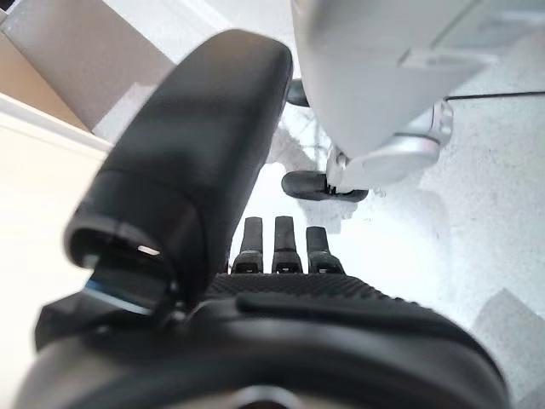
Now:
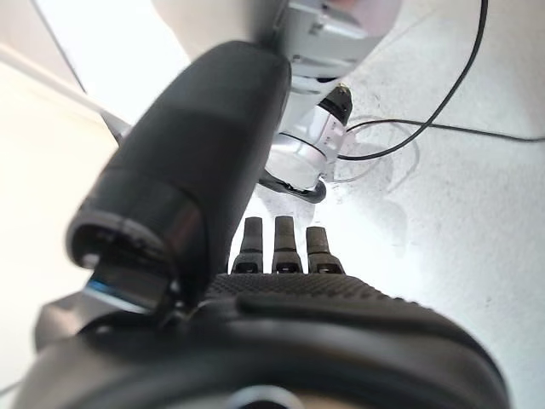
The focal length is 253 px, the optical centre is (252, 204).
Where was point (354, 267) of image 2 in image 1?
[414, 260]
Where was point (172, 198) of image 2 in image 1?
on the gripper
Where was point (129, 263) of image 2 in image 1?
on the gripper
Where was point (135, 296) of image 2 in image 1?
on the gripper
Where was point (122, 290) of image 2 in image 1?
on the gripper
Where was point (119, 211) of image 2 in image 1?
on the gripper
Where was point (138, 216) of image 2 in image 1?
on the gripper
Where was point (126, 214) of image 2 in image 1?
on the gripper
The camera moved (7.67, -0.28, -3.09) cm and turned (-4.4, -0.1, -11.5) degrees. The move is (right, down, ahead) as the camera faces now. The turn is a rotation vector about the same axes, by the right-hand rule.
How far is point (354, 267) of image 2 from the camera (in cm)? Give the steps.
Same point in image 1: (414, 260)
Lens distortion: small
With the camera's turn undone = (414, 260) rotated by (4.4, 0.1, 11.5) degrees = (399, 271)
Parallax in x = 399 - 354 = 45 px
Pixels from centre = 399 - 252 = 147 px
Depth = (focal length * move right - pixels from centre * move ahead) / parallax = (253 * 7.67 - 147 * (-3.09)) / 45 = (1940.51 - (-454.23)) / 45 = 2394.74 / 45 = 53.2 cm
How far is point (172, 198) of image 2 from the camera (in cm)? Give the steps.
Same point in image 1: it moves with the camera, so can't triangulate
Estimated depth ≈ 5.0 cm
